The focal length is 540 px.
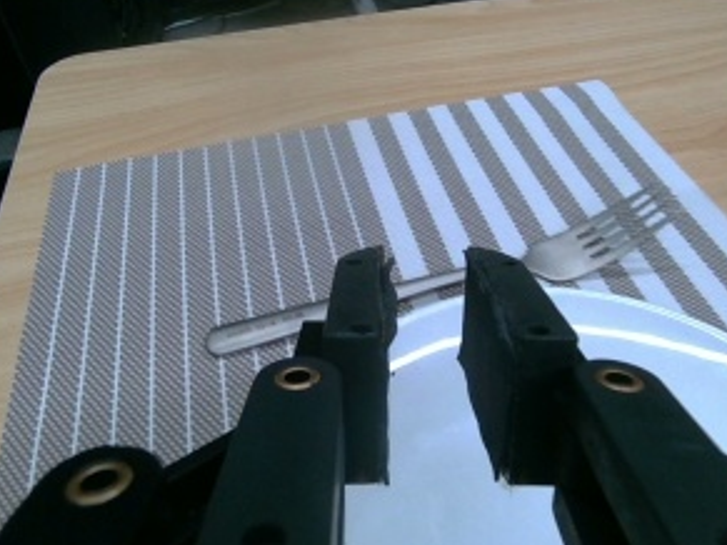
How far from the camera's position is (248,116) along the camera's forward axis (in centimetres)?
30.1

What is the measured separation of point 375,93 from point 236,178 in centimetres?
9.8

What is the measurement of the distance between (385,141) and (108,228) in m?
0.141

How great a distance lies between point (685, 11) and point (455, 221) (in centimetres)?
26.2

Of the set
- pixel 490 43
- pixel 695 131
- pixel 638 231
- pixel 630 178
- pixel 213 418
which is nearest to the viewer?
pixel 213 418

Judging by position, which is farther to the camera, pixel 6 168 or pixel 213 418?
pixel 6 168

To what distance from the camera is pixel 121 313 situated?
22.0 centimetres

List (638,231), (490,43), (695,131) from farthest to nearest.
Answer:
1. (490,43)
2. (695,131)
3. (638,231)

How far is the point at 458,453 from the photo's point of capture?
0.558 feet

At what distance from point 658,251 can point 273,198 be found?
0.568 ft

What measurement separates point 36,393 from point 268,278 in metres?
0.094

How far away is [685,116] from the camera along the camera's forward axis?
11.27 inches

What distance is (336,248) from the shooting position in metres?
0.237

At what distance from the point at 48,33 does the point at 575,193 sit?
127.7 centimetres

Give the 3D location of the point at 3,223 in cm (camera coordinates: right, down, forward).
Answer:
(-16.8, -2.3, 25.5)

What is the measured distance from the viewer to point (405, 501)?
0.530ft

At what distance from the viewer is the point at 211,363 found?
0.667 ft

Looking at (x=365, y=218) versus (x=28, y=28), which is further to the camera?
(x=28, y=28)

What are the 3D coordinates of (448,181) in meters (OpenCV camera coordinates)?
(0.041, -0.044, 0.260)

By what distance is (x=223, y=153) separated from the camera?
28.1 cm

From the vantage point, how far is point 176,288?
0.742 feet

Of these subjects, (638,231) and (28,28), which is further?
(28,28)

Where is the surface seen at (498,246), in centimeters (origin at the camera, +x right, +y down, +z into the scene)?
(5.8, -1.1, 23.4)
